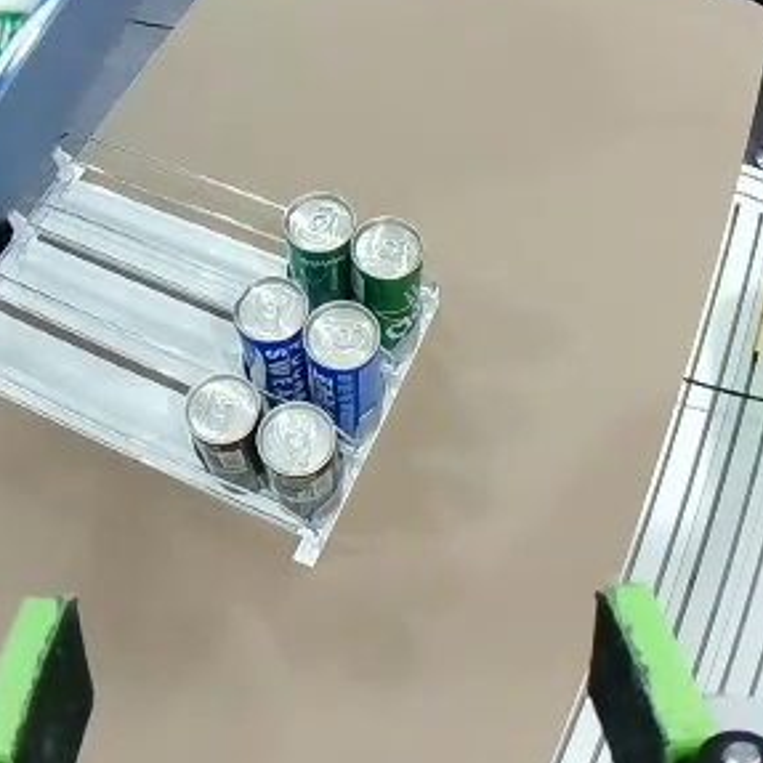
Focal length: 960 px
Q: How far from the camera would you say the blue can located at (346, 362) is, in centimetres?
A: ~62.5 cm
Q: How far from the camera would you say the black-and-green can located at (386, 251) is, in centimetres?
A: ~66.6 cm
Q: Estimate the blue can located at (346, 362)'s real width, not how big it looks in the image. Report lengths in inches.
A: ~2.0 in
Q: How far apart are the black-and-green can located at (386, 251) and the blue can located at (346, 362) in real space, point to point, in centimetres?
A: ~9.0 cm
